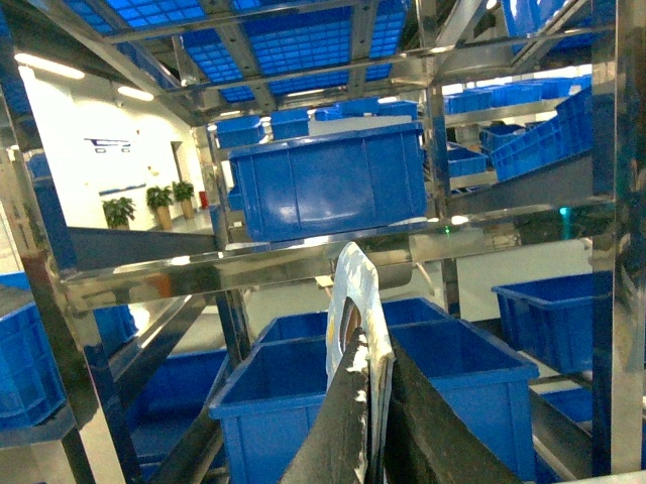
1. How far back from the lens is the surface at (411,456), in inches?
approx. 2.8 inches
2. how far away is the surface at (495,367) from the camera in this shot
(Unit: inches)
approx. 27.1 inches
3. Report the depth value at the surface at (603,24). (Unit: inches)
approx. 15.9 inches
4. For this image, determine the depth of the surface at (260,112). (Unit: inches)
approx. 42.5 inches
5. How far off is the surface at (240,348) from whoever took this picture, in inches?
approx. 49.0 inches
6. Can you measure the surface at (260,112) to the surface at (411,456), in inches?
approx. 43.6 inches
